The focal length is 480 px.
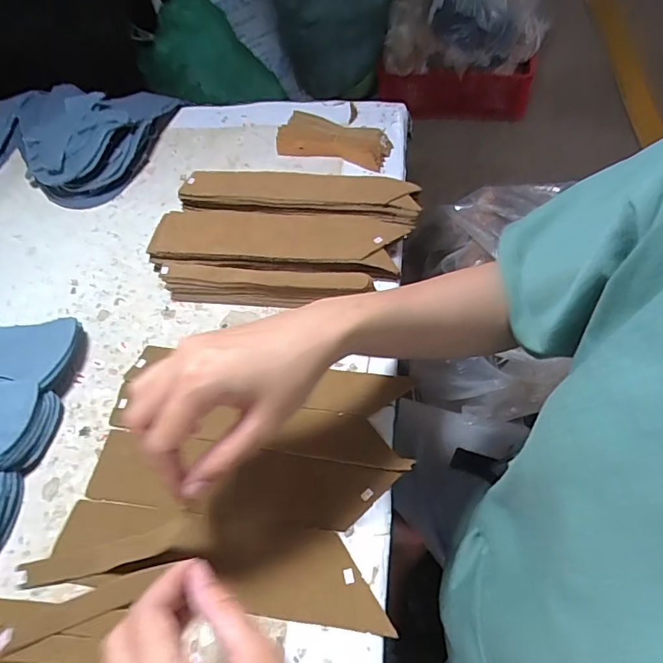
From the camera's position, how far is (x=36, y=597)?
1.071 ft

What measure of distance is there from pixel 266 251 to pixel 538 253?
23.0cm

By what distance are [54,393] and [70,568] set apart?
140 mm

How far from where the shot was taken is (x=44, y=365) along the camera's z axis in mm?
396

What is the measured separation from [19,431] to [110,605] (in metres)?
0.150

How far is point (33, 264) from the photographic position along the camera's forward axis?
506 millimetres

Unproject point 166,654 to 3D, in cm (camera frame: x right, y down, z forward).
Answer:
(-6.7, 13.0, 19.4)

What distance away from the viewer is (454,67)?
1738 millimetres

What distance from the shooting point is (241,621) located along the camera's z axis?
22.3 cm

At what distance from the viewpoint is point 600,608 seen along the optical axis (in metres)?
0.192

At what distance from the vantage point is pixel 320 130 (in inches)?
22.21

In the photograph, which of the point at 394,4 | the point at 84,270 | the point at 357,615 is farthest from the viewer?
the point at 394,4

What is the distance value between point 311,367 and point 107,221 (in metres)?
0.384

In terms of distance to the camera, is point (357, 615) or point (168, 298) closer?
point (357, 615)

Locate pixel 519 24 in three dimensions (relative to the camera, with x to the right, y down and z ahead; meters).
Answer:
(0.666, -1.086, 1.707)

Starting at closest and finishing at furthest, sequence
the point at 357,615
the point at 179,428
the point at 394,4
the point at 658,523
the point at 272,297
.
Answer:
the point at 658,523, the point at 179,428, the point at 357,615, the point at 272,297, the point at 394,4

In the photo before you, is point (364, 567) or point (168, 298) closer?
point (364, 567)

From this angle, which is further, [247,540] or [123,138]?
[123,138]

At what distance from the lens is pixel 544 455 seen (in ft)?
0.773

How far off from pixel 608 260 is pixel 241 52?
6.630ft

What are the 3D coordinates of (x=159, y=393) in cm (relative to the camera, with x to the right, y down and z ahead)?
(-9.0, 3.3, 25.3)

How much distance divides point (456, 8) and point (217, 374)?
1.847 metres

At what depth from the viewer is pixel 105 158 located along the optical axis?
1.750 feet
